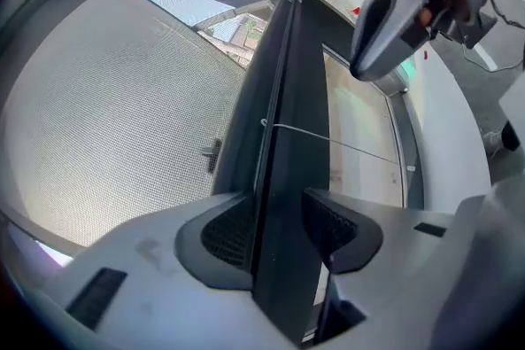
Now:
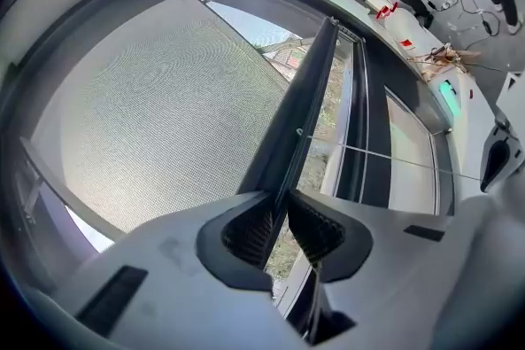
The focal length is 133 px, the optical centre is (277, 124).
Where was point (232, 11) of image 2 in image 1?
out of view
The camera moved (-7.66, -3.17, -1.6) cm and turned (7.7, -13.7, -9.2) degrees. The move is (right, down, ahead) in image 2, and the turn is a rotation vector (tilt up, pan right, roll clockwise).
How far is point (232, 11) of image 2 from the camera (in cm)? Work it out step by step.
In image 1: out of view, so can't triangulate
Depth ≈ 42.6 cm
